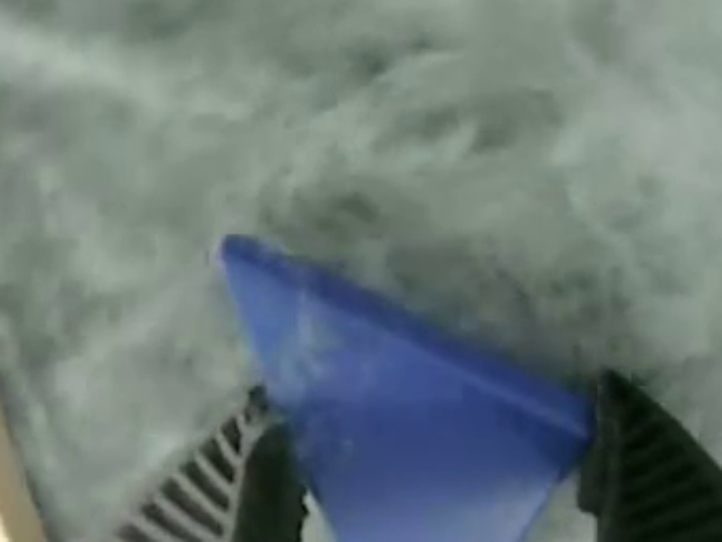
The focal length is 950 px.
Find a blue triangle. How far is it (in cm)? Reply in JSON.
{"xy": [412, 431], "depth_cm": 11.5}
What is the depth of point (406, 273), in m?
0.116
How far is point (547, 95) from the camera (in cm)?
11.1
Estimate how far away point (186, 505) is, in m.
0.102
